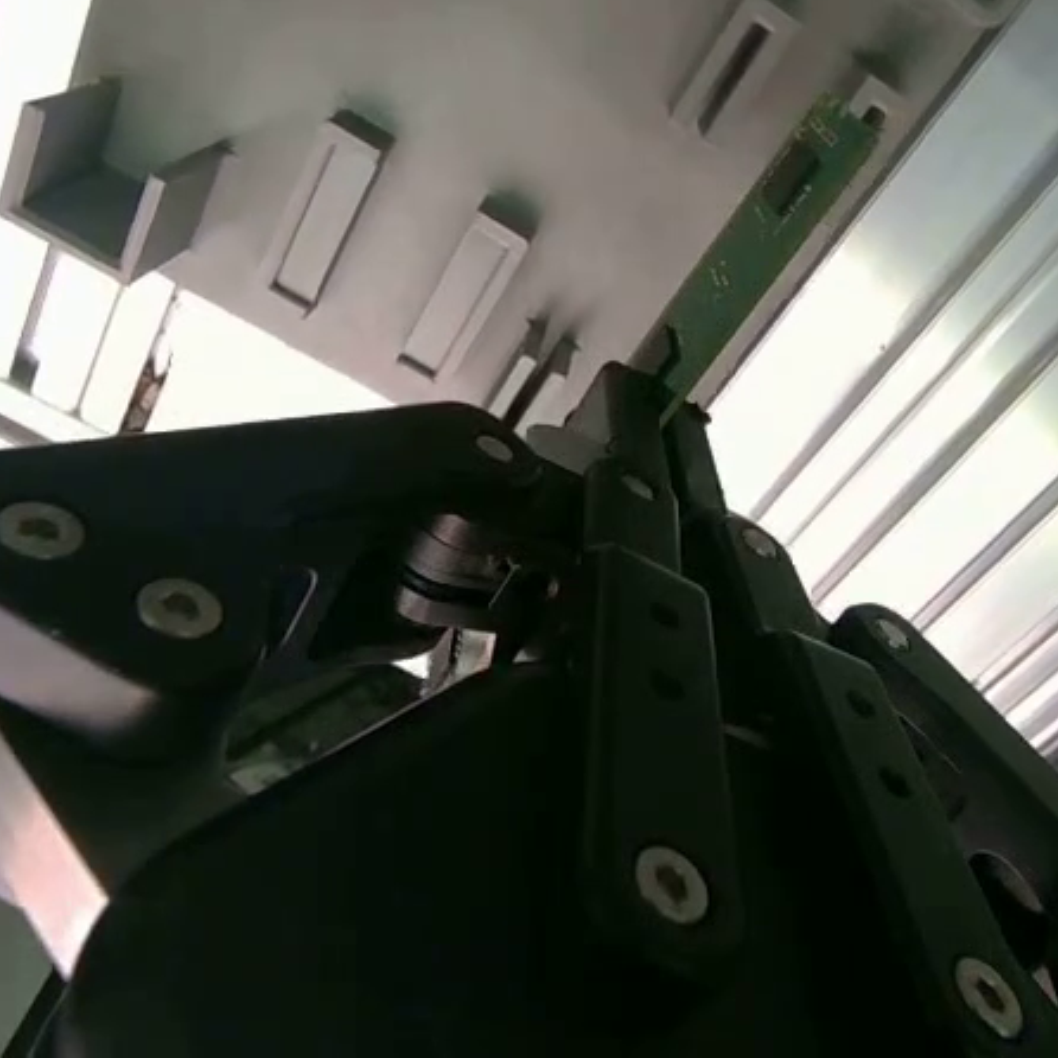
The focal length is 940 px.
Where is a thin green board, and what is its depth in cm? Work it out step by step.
Position in the image: (829, 145)
Edge pixels: (658, 375), (851, 117)
Size in pixels = sqrt((851 - 658)**2 + (375 - 117)**2) = 322 px
Real size ~ 5.3 cm
Distance from the camera = focal length * real size / size in pixels = 940 * 5.3 / 322 = 15.5 cm
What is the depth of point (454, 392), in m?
0.297
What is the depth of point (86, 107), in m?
0.252
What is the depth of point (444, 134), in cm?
26.3
